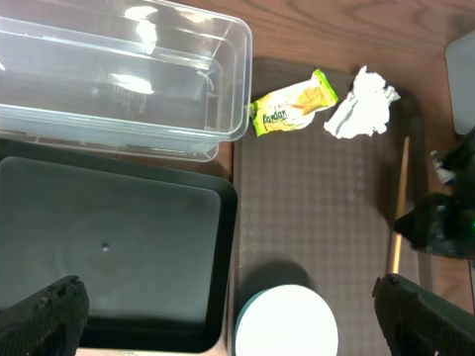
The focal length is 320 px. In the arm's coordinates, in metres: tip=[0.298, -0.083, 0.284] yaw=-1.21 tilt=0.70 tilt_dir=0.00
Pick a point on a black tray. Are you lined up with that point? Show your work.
Black tray: pixel (62, 213)
Spot straight below the gripper: (154, 253)
Offset right in the image: about -0.101 m
Offset up in the image: about 0.042 m
Image right, in the arm's axes = (cos(yaw), sin(yaw)) = (cos(-1.21), sin(-1.21)) = (0.353, -0.936)
Image up, in the arm's axes = (-sin(yaw), cos(yaw)) = (0.936, 0.353)
Move = offset right * image right + offset up * image up = -0.101 * (0.353, -0.936) + 0.042 * (0.936, 0.353) = (0.004, 0.109) m
New position = tip + move = (0.298, -0.083) + (0.004, 0.109) = (0.302, 0.026) m
Distance to move = sqrt(0.004^2 + 0.109^2) = 0.109 m
Lined up (within 0.02 m)? 0.109 >= 0.02, so no
